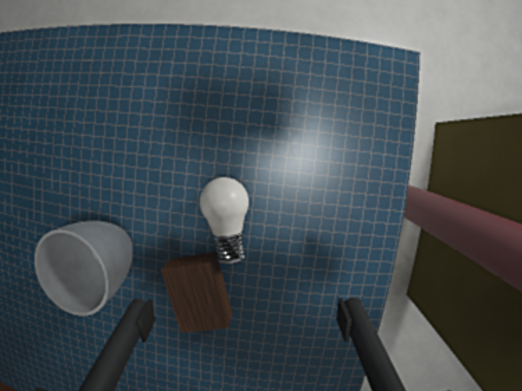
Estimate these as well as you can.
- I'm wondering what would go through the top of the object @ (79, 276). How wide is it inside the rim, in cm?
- 7.3 centimetres
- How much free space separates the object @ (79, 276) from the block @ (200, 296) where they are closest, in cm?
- 3.1 centimetres
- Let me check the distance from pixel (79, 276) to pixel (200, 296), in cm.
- 12.7 centimetres
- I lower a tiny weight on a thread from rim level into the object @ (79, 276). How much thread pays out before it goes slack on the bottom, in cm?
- 8.0 centimetres
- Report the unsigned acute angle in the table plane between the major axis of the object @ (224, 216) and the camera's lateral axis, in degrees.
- 85 deg
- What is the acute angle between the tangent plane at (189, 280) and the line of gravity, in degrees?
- 90 deg
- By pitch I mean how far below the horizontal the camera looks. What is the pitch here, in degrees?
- 81 deg
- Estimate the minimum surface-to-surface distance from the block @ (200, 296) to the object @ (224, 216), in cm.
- 0.5 centimetres
